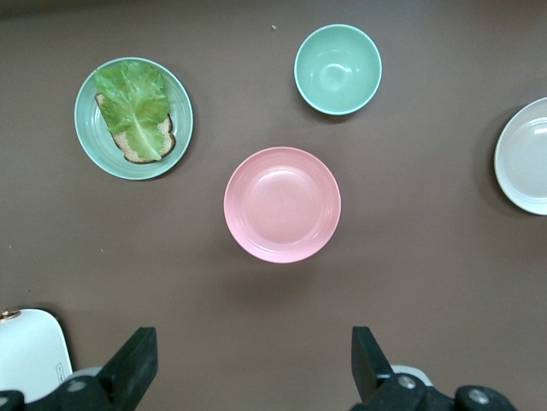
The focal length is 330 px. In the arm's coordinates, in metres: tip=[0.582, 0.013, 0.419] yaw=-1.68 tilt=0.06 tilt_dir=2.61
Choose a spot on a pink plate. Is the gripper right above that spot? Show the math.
Pink plate: pixel (282, 197)
Where the gripper would land: (276, 210)
Offset right in the image ≈ 0.011 m
Offset up in the image ≈ 0.023 m
Image right, in the arm's axes = (cos(yaw), sin(yaw)) = (cos(-1.68), sin(-1.68)) = (-0.109, -0.994)
Image up, in the arm's axes = (-sin(yaw), cos(yaw)) = (0.994, -0.109)
Move = offset right × image right + offset up × image up = 0.011 × (-0.109, -0.994) + 0.023 × (0.994, -0.109) = (0.022, -0.013) m
New position = tip + move = (0.582, 0.013) + (0.022, -0.013) = (0.604, 0.000) m
Length of the move = √(0.022² + (-0.013)²) = 0.026 m
Lined up (within 0.02 m)? 0.026 ≥ 0.02, so no
